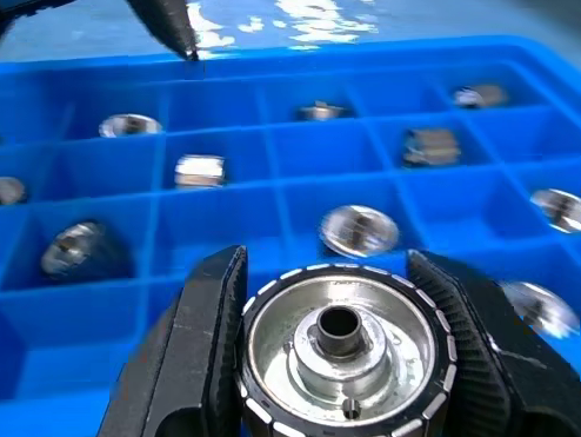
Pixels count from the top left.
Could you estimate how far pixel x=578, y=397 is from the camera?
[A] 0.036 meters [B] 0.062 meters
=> B
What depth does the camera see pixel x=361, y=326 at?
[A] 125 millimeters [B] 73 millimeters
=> B
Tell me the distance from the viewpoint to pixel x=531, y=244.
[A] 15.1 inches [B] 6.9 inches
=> B
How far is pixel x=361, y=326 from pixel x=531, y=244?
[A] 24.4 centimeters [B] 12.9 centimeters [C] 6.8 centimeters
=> B
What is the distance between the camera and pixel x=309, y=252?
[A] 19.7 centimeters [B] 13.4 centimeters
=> A
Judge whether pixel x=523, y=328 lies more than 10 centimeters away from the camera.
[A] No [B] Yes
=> A
